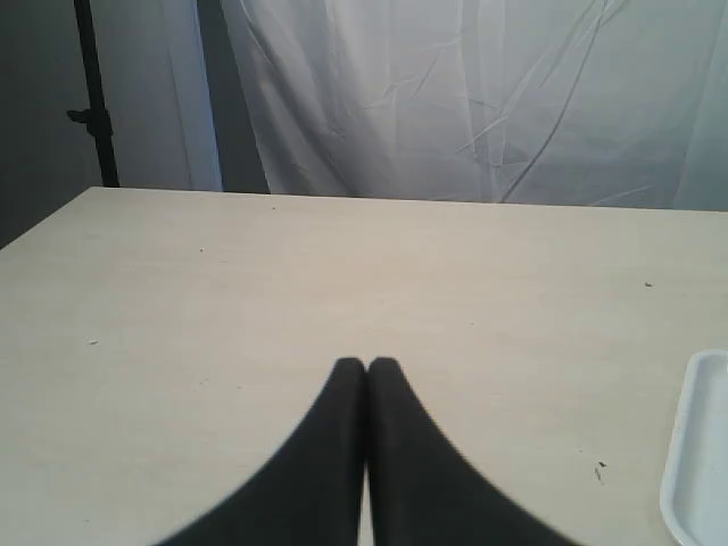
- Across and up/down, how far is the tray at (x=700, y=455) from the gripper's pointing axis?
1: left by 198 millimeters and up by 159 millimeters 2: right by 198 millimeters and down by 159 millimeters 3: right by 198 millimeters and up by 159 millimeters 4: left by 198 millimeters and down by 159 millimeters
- 2
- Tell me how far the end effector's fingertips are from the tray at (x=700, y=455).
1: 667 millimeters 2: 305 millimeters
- 2
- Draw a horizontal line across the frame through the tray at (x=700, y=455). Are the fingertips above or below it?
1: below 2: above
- 2
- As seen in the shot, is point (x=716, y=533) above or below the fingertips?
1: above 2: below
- 2
